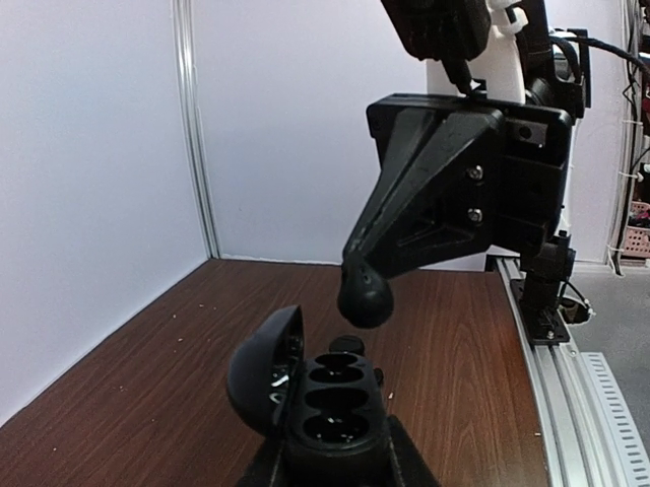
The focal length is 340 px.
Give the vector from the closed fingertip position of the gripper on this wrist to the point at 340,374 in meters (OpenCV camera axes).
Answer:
(0.001, -0.018, 0.001)

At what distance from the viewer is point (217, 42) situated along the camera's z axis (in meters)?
0.693

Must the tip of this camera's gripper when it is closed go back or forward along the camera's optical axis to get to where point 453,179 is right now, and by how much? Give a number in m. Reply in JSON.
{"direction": "forward", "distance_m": 0.028}

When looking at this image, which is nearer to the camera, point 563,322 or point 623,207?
point 563,322

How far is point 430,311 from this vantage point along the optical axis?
1.838 ft

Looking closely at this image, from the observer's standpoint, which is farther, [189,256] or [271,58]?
[189,256]

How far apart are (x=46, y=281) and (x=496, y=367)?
722mm

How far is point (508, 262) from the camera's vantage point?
0.700 meters

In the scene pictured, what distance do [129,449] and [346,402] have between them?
39.0 cm

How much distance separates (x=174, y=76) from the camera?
0.710 metres

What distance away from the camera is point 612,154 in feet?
1.784

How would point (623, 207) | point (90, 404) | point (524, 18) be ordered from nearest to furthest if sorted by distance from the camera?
1. point (524, 18)
2. point (90, 404)
3. point (623, 207)

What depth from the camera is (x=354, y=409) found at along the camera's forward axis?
0.249 feet

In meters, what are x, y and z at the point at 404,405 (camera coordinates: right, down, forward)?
(0.085, 0.182, 0.377)

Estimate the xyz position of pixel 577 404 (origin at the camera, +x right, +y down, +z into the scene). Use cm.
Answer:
(30.1, 18.6, 32.0)

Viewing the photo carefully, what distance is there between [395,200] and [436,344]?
16.25 inches

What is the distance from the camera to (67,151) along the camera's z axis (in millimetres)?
470

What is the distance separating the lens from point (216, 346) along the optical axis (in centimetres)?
51.1

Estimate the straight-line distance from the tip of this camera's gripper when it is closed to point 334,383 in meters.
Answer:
0.019

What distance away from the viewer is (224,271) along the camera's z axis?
2.550ft

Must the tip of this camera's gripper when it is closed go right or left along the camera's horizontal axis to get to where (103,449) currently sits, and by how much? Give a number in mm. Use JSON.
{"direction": "left", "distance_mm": 285}

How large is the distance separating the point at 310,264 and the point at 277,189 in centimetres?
19.8

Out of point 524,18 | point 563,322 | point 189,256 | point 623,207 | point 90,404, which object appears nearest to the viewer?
point 524,18

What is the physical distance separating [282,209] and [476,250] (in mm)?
705

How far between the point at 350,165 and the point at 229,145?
1.032 ft

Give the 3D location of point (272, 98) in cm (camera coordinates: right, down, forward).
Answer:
(-13.9, -35.4, 71.7)

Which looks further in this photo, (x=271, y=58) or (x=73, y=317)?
(x=271, y=58)
